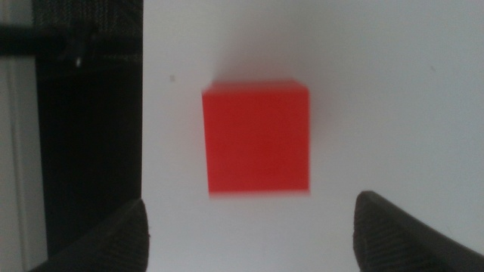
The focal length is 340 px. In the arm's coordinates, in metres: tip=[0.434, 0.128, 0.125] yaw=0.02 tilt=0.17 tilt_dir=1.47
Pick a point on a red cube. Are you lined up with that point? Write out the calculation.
Red cube: at (257, 139)
Where the gripper would land: (248, 182)
Gap right in the image: about 0.004 m
Gap up in the image: about 0.021 m
Image right, in the arm's axes = (cos(yaw), sin(yaw)) = (cos(0.02), sin(0.02)) = (1.000, 0.020)
Image up, in the arm's axes = (-sin(yaw), cos(yaw)) = (-0.020, 1.000)
Move = gap right * image right + gap up * image up = 0.004 * (1.000, 0.020) + 0.021 * (-0.020, 1.000) = (0.004, 0.021) m
Target = tip + move = (0.434, 0.128) + (0.004, 0.021) = (0.438, 0.149) m
Distance to move = sqrt(0.004^2 + 0.021^2) = 0.021 m
Lined up (within 0.02 m)? 0.021 >= 0.02, so no
